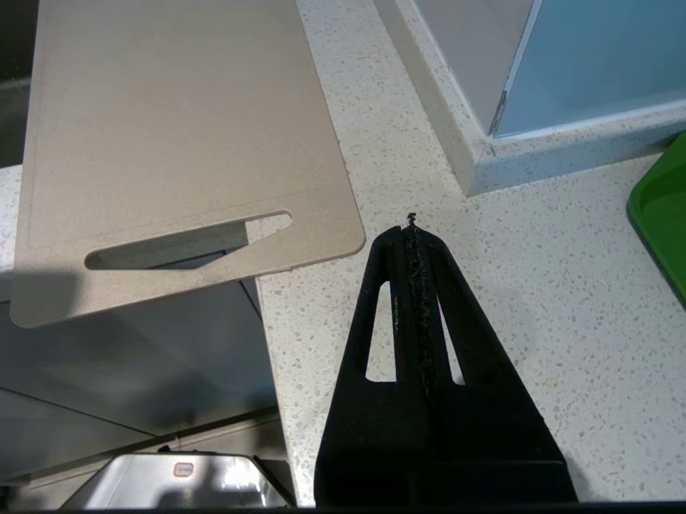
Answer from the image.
Measured from the camera, the cutting board at (183, 142) is 0.371 m away.
Depth comparison of the point at (539, 73) and the point at (66, 40): the farther is the point at (66, 40).
The camera is separated from the point at (141, 85) by 0.396 m.
The point at (656, 292) is at a depth of 0.325 m.
A straight line from the point at (66, 40) to the cutting board at (183, 142) would be 0.172 m long.
Of the two, the point at (281, 125) and the point at (323, 305), the farther is the point at (281, 125).
